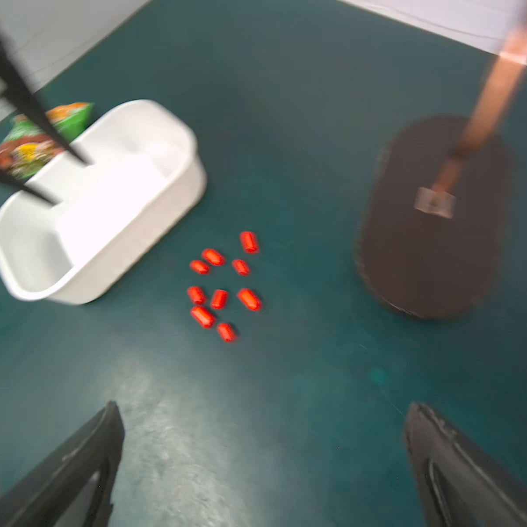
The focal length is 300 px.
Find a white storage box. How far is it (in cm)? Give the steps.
Pixel: (65, 249)
Edge pixels: (54, 159), (140, 256)
Size in pixels = √((140 − 54)² + (256 − 159)²) = 130 px
Actual size ≈ 17.2 cm
Distance from the camera = focal length × actual size ÷ size in pixels = 300 × 17.2 ÷ 130 = 39.7 cm
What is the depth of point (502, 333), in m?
0.26
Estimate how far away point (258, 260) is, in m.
0.34
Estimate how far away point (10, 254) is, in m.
0.34
